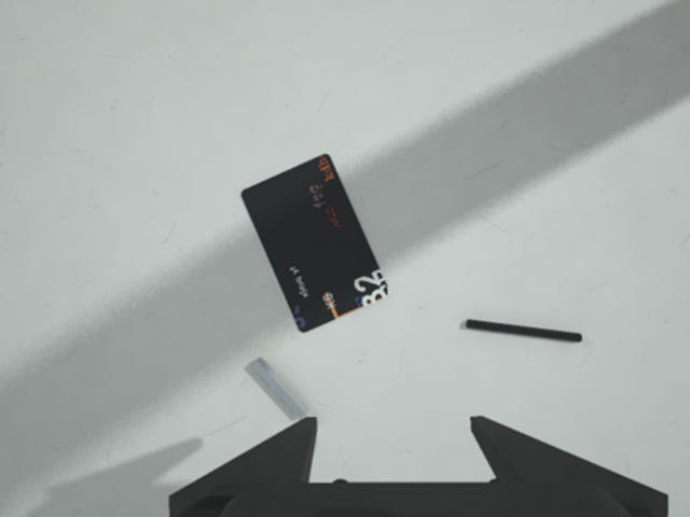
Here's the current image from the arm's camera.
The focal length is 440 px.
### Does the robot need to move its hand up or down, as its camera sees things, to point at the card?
Up, toward the card.

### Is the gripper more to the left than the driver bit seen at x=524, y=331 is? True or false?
true

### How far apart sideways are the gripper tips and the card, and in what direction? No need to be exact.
My estimate is 4 centimetres left.

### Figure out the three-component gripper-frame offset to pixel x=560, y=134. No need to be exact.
Move 10 centimetres right, 12 centimetres up and 9 centimetres forward.

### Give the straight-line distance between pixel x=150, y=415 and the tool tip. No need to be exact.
15 centimetres.

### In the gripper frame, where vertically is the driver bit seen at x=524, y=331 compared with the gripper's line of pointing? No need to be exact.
Moving 2 centimetres up aligns it.

